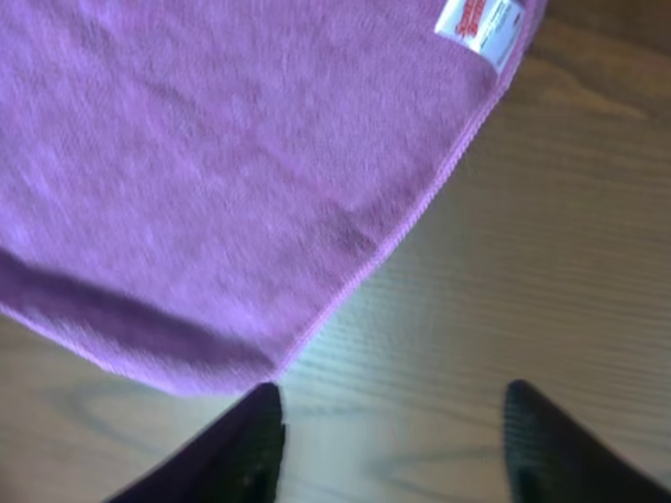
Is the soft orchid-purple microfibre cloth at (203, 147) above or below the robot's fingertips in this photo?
above
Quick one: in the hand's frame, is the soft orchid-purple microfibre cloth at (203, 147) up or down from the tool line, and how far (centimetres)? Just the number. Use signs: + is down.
-3.0
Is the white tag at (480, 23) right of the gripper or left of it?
right
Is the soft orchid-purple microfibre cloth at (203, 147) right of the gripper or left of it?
left
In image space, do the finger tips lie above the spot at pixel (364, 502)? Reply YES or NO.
YES
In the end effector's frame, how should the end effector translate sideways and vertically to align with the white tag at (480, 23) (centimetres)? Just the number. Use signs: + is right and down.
(3.4, -7.8)
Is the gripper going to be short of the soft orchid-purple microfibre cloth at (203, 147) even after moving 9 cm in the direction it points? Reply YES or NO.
YES
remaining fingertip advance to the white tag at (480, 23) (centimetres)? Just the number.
11.6
